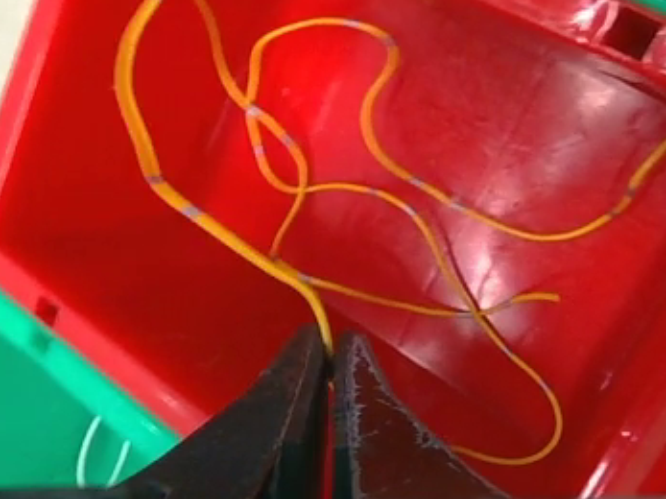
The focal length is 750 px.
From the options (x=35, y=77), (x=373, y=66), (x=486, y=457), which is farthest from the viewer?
(x=373, y=66)

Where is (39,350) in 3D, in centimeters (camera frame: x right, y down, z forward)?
(-7.1, 2.4, 18.5)

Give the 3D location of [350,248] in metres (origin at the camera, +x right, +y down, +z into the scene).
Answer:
(0.005, 0.000, 0.227)

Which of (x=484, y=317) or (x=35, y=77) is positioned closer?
(x=35, y=77)

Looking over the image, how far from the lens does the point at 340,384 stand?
11.1 cm

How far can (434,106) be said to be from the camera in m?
0.208

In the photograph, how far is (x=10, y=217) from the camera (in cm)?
18.8

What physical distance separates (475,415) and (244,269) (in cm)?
8.0

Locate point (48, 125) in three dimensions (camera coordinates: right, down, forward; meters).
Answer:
(-0.068, -0.030, 0.182)

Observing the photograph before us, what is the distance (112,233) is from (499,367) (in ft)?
0.379

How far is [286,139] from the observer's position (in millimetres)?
230

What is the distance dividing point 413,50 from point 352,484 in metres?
0.156

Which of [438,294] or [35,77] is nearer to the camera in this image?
[35,77]

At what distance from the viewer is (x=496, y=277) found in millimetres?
209

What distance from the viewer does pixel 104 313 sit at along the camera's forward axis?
0.180 metres

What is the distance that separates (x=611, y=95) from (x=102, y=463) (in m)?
0.212

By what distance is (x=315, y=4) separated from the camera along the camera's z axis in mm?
219

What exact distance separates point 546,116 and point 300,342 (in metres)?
0.102

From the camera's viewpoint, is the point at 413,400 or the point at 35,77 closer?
the point at 35,77

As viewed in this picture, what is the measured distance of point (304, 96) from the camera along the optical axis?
226 millimetres

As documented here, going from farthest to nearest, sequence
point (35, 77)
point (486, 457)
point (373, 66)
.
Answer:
1. point (373, 66)
2. point (486, 457)
3. point (35, 77)

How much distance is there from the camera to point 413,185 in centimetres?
21.4

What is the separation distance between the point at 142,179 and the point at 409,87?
8.1 cm
